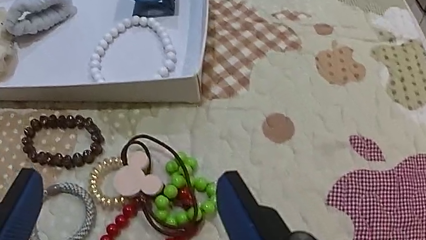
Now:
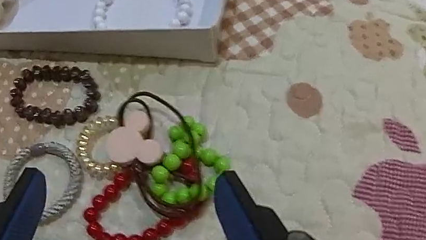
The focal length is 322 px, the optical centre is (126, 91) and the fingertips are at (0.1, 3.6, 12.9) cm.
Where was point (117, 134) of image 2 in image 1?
[122, 172]
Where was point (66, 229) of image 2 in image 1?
out of view
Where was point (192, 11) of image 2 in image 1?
[177, 58]
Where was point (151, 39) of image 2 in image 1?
[143, 88]
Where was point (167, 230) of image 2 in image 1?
out of view
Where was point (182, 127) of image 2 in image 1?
[177, 161]
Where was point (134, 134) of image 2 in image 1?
[136, 171]
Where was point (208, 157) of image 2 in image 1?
[200, 184]
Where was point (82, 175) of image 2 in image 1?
[95, 208]
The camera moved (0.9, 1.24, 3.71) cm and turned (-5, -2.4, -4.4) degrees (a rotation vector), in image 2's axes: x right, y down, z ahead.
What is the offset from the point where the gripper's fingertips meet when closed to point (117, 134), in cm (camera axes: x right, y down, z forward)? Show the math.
Match in image 1: (122, 172)
Lens distortion: too large to triangulate
Depth by eye ≈ 19.3 cm
Right of the camera = (x − centre x) × depth ÷ focal length = (117 − 126) × 19.3 ÷ 322 = -0.5 cm
Down from the camera = (y − centre y) × depth ÷ focal length = (134 − 91) × 19.3 ÷ 322 = 2.6 cm
From the fingertips = (right, down, depth) − fingertips = (-0.5, 2.6, 19.3) − (0.1, 3.6, 12.9) = (-0.6, -1.0, 6.4) cm
Between the fingers? no
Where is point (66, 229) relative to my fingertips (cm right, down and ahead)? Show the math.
Match in image 1: out of view, so can't triangulate
Depth by eye ≈ 18.2 cm
Right of the camera ≈ -3.7 cm
Down from the camera ≈ 8.4 cm
From the fingertips = (right, down, depth) − fingertips = (-3.7, 8.4, 18.2) − (0.1, 3.6, 12.9) = (-3.8, 4.8, 5.3) cm
Between the fingers? no
